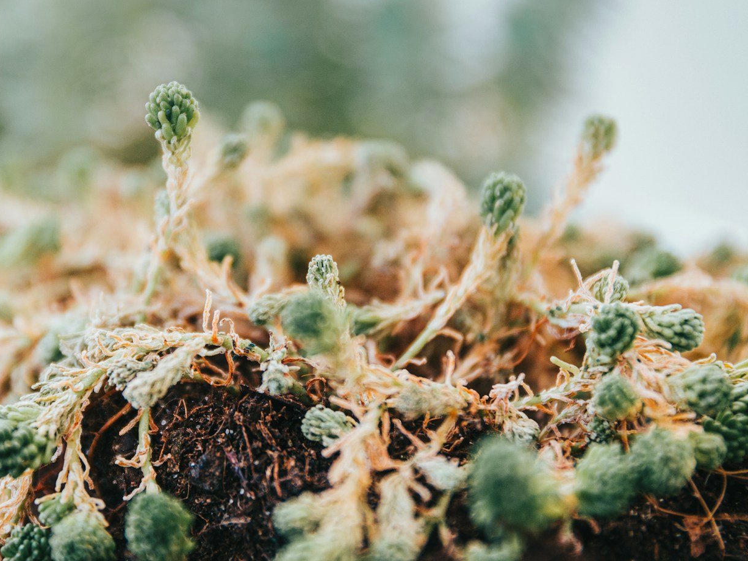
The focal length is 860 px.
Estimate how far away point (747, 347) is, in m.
0.162
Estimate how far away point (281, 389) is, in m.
0.130
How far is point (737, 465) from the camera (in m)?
0.130
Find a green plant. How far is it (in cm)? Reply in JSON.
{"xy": [9, 441], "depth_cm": 12.3}
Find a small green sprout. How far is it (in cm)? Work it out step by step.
Position in the image: (512, 489)
Edge pixels: (478, 447), (545, 528)
Size in the image = sqrt((545 - 478)^2 + (528 - 447)^2) = 105 px
Actual size ≈ 1.3 cm
Distance = focal length * actual size / size in the image = 860 * 1.3 / 105 = 10.6 cm
